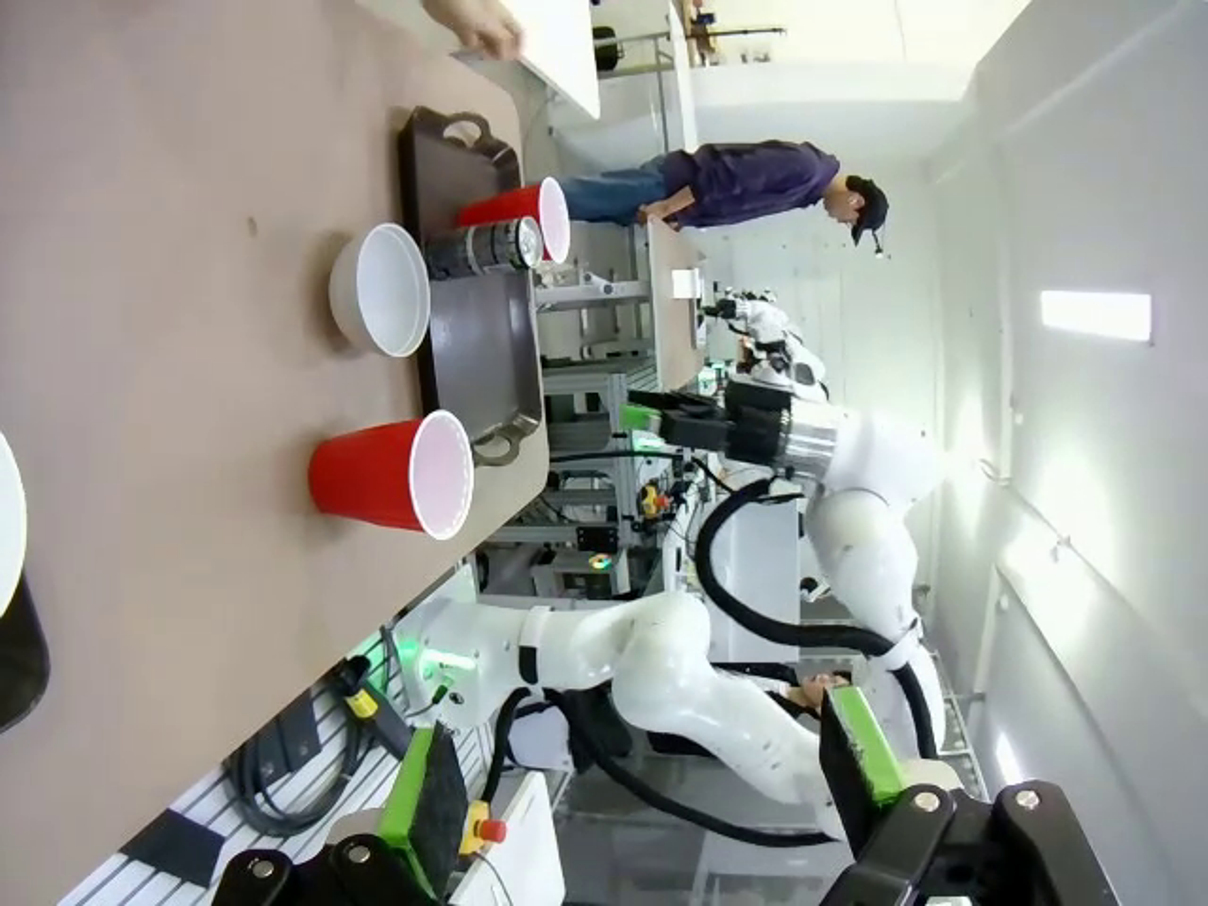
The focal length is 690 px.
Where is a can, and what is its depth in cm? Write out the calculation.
Position in the image: (504, 246)
Endpoints: (480, 224), (488, 273)
Span in the image = √((488 - 480)² + (273 - 224)²) = 50 px
Real span ≈ 4.9 cm
Distance = focal length · real span / span in the image = 690 · 4.9 / 50 = 67.6 cm
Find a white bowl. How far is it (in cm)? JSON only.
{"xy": [380, 291], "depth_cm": 58.1}
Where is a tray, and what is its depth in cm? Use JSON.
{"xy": [480, 372], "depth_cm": 80.5}
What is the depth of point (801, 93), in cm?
340.0
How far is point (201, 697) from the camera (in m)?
0.379
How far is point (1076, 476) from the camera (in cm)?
257.0
